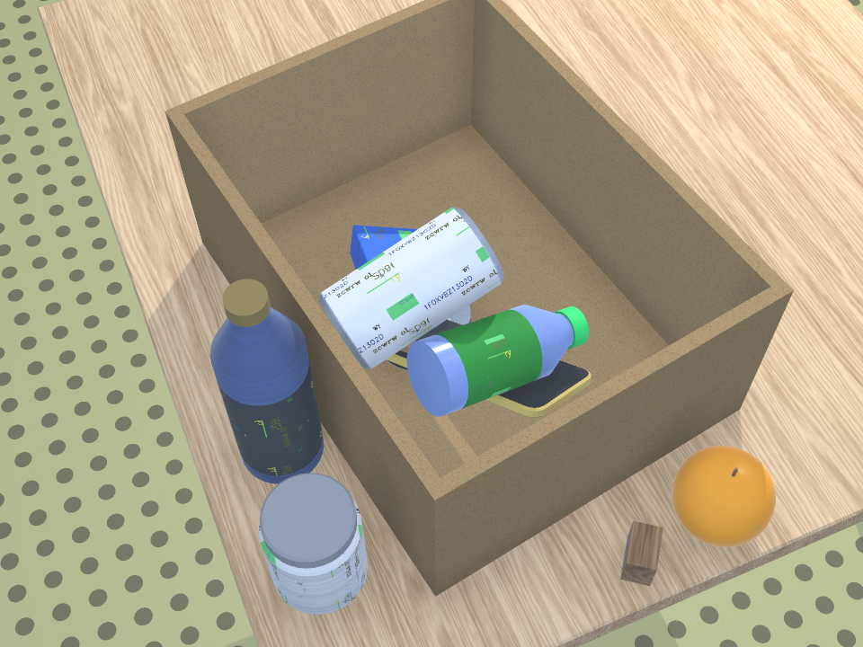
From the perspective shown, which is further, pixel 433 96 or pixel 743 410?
pixel 433 96

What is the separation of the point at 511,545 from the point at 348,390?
7.44 inches

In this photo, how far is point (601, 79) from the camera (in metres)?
1.146

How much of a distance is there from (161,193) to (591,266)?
411 millimetres

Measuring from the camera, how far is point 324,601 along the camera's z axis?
0.807m

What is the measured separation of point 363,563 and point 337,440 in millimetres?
116

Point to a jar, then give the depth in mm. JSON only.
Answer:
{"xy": [314, 543], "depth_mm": 756}

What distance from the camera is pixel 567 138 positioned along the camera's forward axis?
949mm

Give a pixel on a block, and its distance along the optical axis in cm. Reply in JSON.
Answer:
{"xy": [642, 553], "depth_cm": 82.5}

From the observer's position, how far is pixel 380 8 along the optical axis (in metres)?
1.208

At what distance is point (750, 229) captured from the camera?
3.399 feet

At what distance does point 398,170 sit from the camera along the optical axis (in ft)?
3.527

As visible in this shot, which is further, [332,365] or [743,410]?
[743,410]

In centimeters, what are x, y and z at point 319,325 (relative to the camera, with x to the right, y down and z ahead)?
(-7.7, 0.2, 77.4)

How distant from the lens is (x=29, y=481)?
1734 mm

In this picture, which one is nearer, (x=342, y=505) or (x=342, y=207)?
(x=342, y=505)

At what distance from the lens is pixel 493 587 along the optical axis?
2.774 ft

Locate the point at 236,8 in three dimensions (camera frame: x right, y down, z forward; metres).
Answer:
(-0.211, -0.341, 1.210)

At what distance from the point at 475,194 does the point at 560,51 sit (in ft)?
0.715
